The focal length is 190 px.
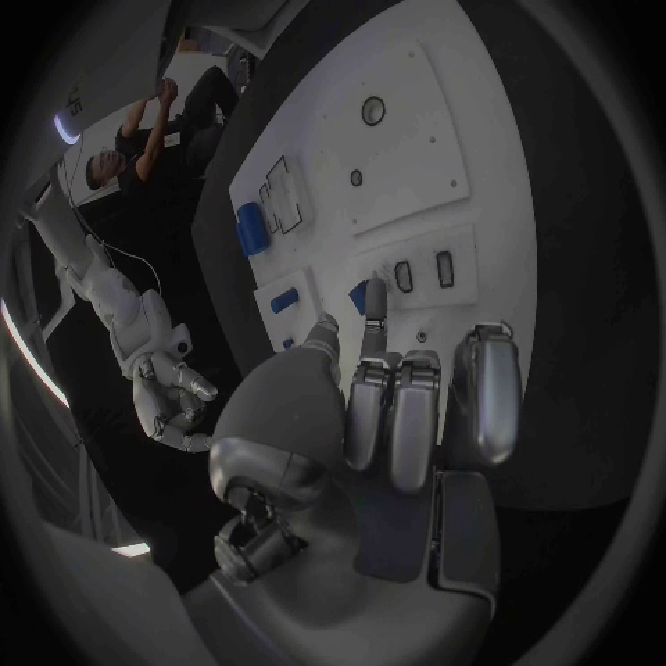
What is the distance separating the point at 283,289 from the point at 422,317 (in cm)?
19.0

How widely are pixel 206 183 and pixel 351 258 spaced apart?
440mm

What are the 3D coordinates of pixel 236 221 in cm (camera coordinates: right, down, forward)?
(-19.5, -17.7, 32.0)

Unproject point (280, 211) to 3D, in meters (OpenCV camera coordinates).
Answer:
(-0.068, -0.121, 0.211)

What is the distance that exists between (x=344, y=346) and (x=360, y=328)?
0.119ft

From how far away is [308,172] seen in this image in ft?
0.610

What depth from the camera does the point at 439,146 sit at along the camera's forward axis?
10.1 centimetres

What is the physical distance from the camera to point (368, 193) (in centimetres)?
15.1

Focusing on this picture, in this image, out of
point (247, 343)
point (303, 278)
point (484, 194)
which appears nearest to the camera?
point (484, 194)

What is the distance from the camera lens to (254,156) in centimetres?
22.2

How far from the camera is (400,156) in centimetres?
12.1

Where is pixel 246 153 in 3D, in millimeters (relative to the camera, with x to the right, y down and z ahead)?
(-148, -239, 240)

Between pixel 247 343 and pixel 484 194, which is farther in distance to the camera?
pixel 247 343

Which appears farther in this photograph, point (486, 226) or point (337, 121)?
point (337, 121)

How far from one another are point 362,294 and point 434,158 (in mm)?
110

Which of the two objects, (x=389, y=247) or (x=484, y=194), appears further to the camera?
(x=389, y=247)

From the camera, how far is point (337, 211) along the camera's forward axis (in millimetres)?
186

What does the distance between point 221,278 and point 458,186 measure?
1.742 feet

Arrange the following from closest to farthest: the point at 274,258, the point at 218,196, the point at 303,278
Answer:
1. the point at 303,278
2. the point at 274,258
3. the point at 218,196

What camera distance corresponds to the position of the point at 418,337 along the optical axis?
16.6 cm

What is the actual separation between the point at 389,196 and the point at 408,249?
40mm

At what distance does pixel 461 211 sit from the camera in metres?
0.118

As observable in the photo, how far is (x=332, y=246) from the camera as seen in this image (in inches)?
8.14
